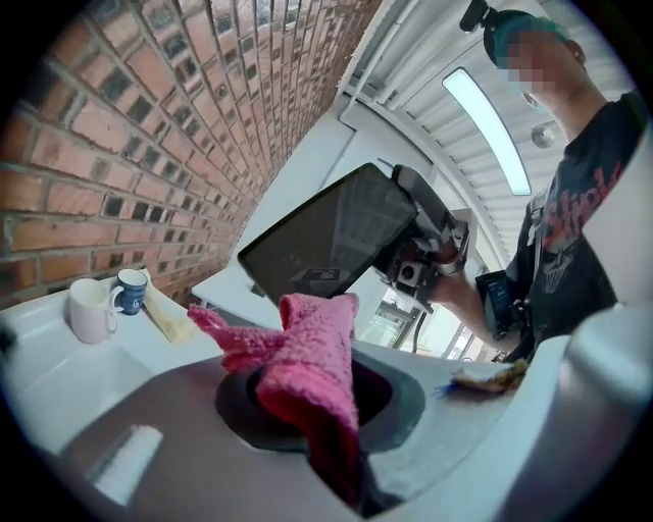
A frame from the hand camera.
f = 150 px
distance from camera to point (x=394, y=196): 11 centimetres
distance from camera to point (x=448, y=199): 172 centimetres
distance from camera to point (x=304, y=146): 116 centimetres
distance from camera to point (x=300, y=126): 91 centimetres
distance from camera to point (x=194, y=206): 44 centimetres
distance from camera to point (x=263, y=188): 104 centimetres
